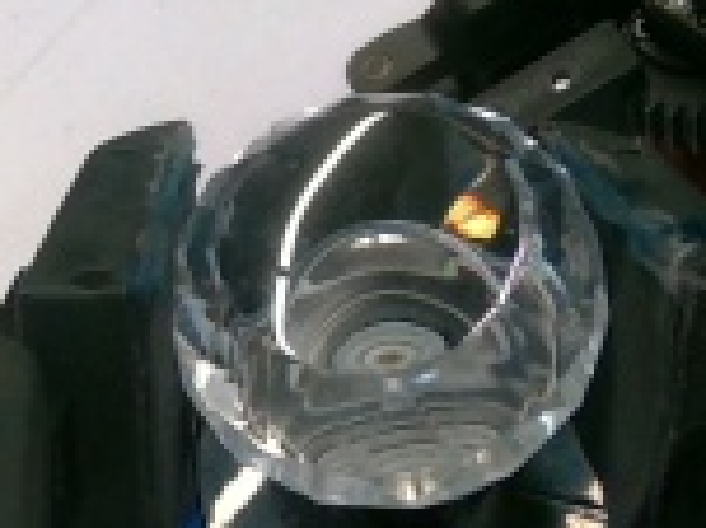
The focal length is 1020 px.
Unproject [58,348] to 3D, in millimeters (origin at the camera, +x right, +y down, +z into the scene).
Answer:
(-24, 7, 80)

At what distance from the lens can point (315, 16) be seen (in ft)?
1.33

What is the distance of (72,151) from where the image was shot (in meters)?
0.35

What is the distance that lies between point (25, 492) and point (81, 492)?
1.9 cm

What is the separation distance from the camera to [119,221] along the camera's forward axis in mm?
90

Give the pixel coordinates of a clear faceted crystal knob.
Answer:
[390,315]

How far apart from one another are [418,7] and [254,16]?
65 mm

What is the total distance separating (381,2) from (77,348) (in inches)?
13.84

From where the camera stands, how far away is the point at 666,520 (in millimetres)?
88

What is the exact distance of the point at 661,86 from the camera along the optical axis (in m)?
0.15

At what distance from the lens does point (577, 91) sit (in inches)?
6.14

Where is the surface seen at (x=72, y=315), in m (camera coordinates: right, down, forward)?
(-0.022, 0.004, 0.079)

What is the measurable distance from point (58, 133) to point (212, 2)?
0.09 m

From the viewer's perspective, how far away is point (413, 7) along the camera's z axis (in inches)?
16.06

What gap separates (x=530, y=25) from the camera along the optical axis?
166 millimetres
